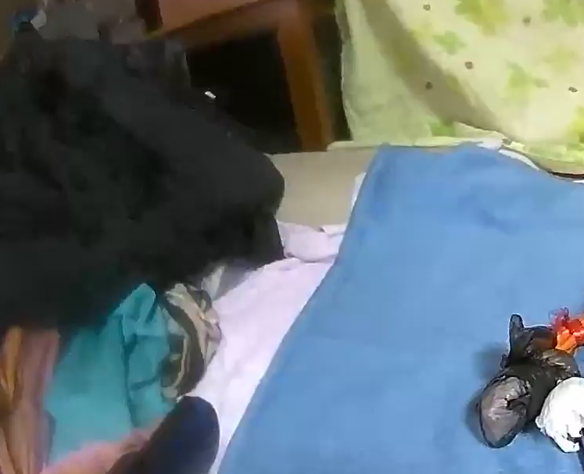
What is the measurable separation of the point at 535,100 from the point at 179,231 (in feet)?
2.52

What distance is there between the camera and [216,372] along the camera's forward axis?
1.857 feet

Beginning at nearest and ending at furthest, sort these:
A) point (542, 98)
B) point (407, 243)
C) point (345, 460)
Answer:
point (345, 460), point (407, 243), point (542, 98)

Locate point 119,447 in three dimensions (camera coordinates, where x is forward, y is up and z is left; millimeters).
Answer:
(419, -198, 181)

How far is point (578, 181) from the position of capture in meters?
0.78

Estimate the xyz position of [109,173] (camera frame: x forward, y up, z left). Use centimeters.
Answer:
(70.1, 9.7, 28.7)

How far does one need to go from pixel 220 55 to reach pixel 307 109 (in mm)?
274

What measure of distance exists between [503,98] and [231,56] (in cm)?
66.8

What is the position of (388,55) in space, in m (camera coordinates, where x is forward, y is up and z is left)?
(1.139, 0.462, -0.225)

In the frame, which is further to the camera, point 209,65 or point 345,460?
point 209,65

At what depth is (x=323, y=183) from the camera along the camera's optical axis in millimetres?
923

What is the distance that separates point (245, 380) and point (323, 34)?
914 millimetres

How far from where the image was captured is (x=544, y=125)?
88.6 centimetres

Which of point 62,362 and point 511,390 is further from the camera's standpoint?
point 62,362

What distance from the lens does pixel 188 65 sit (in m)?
1.20

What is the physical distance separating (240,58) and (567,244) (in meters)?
0.89

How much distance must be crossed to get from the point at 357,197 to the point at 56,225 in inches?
19.10

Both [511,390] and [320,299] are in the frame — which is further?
[320,299]

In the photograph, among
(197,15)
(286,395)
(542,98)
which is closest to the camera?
(286,395)

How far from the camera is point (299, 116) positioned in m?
1.15

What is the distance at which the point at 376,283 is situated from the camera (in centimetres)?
62.4

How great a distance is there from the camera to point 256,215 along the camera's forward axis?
793 millimetres

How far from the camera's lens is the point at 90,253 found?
0.58 meters
